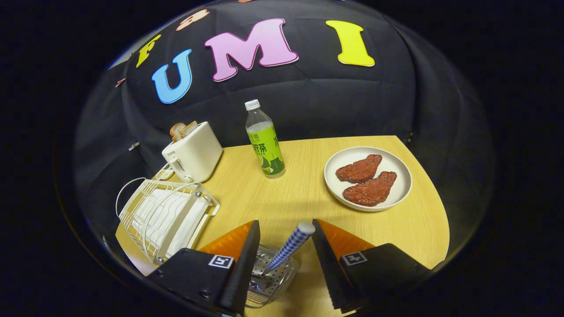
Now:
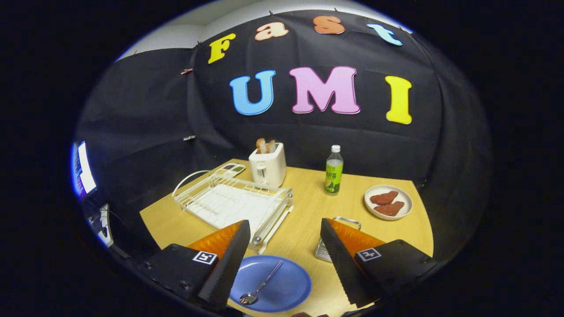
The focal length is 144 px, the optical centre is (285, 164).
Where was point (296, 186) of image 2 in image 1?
[229, 173]
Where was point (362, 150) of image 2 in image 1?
[315, 107]
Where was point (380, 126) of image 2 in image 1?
[332, 71]
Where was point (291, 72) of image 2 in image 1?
[206, 43]
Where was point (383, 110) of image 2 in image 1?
[332, 53]
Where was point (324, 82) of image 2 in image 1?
[245, 39]
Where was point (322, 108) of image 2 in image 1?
[248, 66]
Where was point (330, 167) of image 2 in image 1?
[252, 137]
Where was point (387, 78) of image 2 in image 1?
[328, 22]
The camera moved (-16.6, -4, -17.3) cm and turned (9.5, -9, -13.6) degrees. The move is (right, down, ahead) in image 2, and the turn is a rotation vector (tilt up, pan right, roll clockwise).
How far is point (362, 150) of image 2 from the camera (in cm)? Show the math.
Match in image 1: (315, 107)
Lens distortion: too large to triangulate
Depth by eye ≈ 68.1 cm
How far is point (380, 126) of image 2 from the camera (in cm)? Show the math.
Match in image 1: (332, 71)
Lens distortion: too large to triangulate
Depth by eye ≈ 59.3 cm
